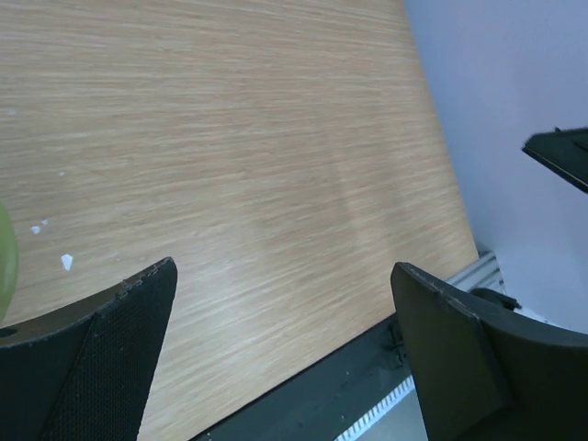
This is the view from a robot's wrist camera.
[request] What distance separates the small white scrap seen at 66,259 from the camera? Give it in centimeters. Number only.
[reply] 35.5
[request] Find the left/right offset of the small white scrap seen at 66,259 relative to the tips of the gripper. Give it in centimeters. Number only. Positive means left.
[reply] 22.2
